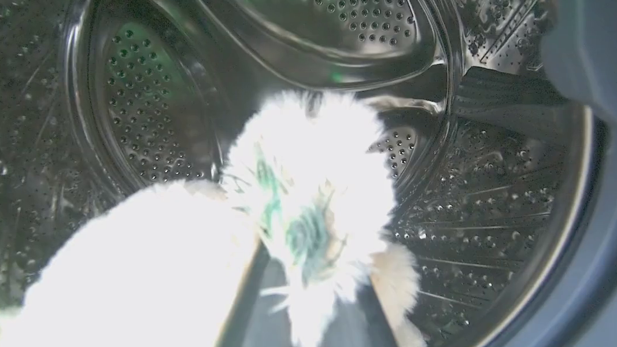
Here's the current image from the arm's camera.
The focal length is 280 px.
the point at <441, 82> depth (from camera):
406mm
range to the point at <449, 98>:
405mm
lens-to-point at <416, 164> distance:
438mm
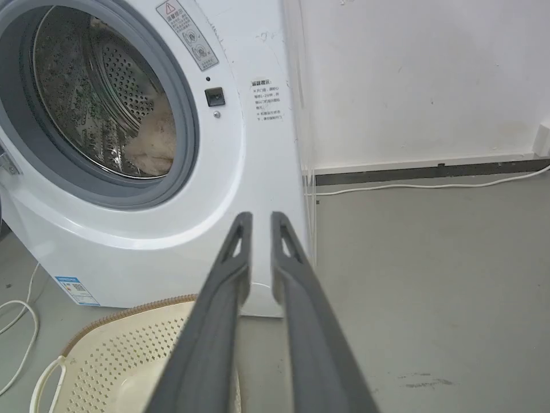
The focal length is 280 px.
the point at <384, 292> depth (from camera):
642mm
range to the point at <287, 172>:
374mm
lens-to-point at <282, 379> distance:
519mm
